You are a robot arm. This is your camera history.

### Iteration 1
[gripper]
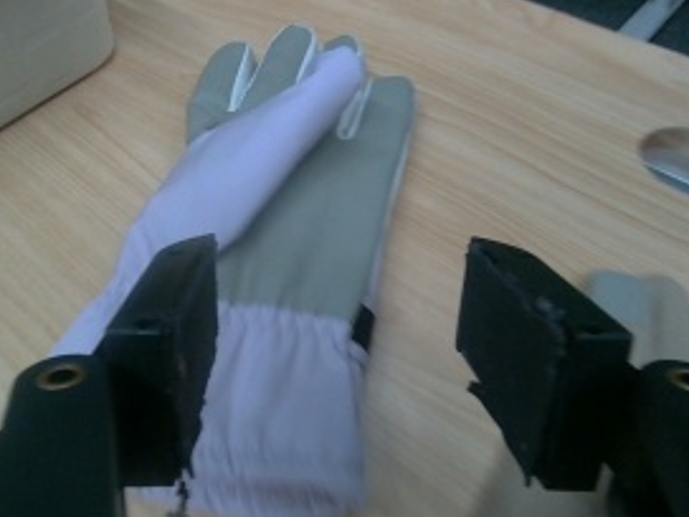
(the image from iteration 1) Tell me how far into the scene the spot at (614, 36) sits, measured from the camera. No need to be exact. I'd estimate 35 centimeters.

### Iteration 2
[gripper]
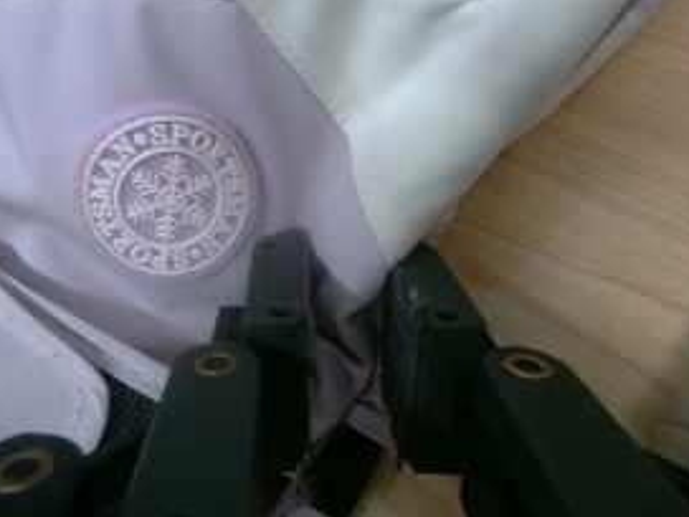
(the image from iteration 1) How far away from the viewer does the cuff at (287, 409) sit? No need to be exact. The camera is 17 centimeters from the cuff at (287, 409).
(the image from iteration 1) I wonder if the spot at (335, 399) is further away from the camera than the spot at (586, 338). Yes.
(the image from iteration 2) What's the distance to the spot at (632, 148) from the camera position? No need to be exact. That's 13 centimeters.
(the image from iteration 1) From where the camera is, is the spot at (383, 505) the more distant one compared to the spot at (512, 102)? No.
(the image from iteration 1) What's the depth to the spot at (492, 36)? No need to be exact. Depth: 34 centimeters.
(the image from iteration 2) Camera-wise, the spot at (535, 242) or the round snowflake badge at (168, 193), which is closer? That's the round snowflake badge at (168, 193).
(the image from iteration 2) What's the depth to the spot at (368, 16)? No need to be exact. About 9 centimeters.
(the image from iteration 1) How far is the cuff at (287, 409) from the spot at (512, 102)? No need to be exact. Best guess: 22 centimeters.
